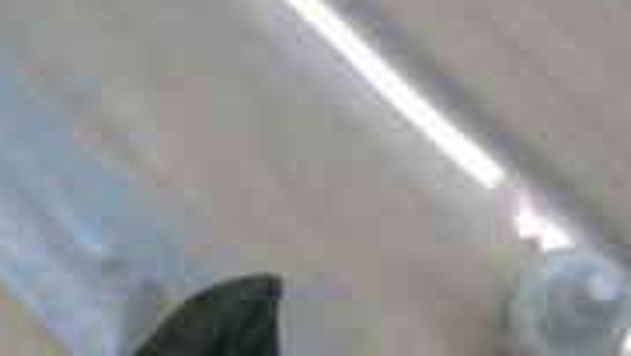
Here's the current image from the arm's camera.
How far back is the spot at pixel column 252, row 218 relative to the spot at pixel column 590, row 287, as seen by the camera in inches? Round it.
4
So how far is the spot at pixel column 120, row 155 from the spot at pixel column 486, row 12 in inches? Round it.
5
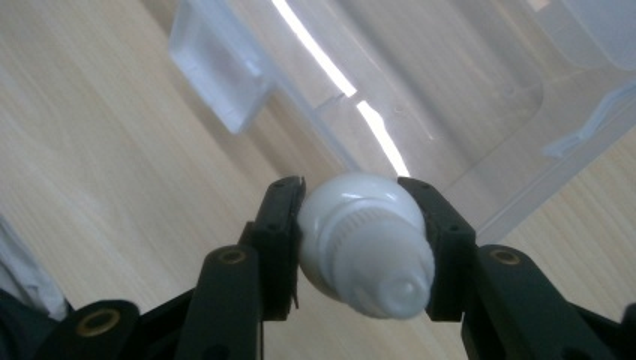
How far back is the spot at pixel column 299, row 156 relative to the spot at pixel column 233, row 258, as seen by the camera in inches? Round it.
7
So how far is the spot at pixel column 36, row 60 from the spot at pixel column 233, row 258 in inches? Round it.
11
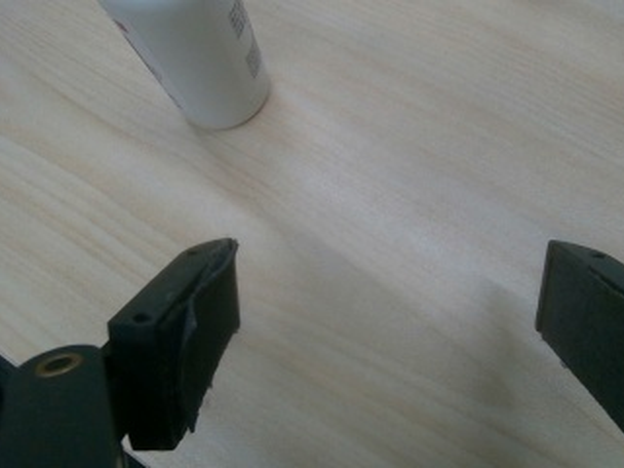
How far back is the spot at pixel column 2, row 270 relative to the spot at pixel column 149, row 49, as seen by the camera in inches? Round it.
1
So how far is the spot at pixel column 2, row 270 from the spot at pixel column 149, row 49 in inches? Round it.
3
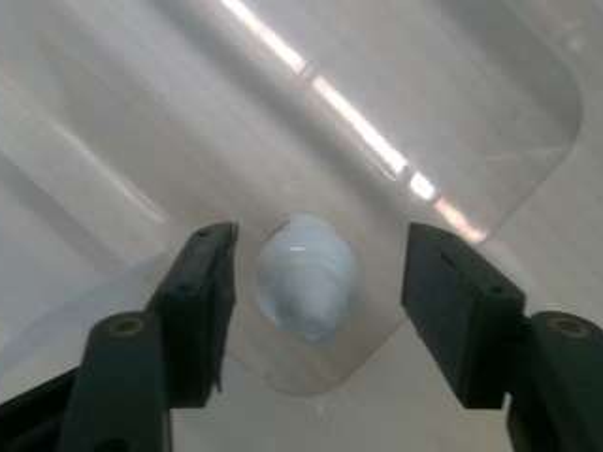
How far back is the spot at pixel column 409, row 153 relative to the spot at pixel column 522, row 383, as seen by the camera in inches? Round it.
4
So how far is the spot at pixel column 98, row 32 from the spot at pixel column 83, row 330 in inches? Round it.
5
